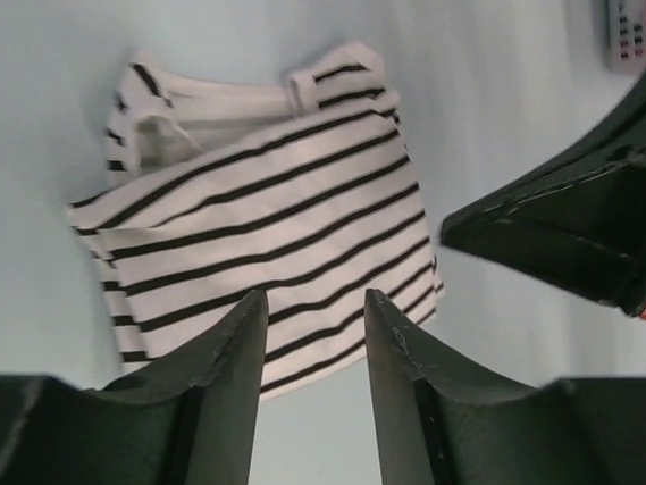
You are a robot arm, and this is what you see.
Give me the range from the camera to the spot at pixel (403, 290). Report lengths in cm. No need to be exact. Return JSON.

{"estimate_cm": 31}

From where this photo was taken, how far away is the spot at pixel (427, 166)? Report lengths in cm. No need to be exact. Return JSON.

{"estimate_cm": 33}

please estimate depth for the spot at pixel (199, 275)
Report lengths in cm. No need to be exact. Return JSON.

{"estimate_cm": 24}

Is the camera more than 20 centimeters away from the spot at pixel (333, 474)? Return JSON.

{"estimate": true}

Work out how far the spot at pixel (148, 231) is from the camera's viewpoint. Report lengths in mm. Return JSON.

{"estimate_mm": 227}

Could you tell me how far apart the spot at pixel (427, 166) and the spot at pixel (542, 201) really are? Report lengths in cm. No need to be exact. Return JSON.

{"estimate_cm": 15}

